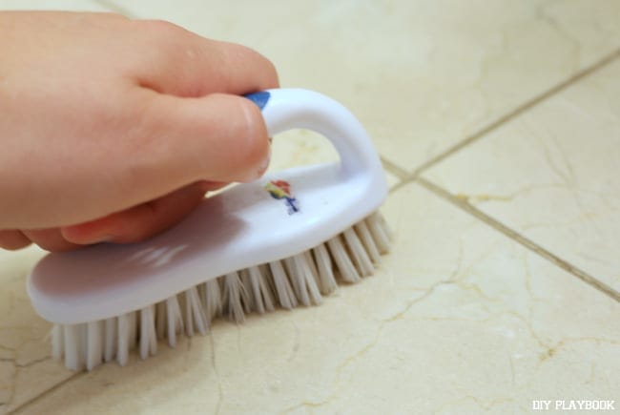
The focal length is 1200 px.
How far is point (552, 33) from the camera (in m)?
0.590
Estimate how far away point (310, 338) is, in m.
0.434
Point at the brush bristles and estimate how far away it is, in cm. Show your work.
Position in the image: (226, 299)
Edge pixels: (54, 356), (389, 241)
Span in pixels = sqrt((389 - 54)**2 + (356 - 241)**2) = 354 px
Physical span ~ 13.0 cm
Distance = focal length * physical span / span in pixels = 1200 * 13.0 / 354 = 44.1 cm
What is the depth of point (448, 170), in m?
0.505
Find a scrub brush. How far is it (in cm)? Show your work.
Position in the image: (225, 249)
Edge pixels: (53, 338), (380, 169)
Span in pixels = sqrt((380 - 53)**2 + (338 - 169)**2) = 368 px
Physical span ~ 13.3 cm
Distance = focal length * physical span / span in pixels = 1200 * 13.3 / 368 = 43.4 cm
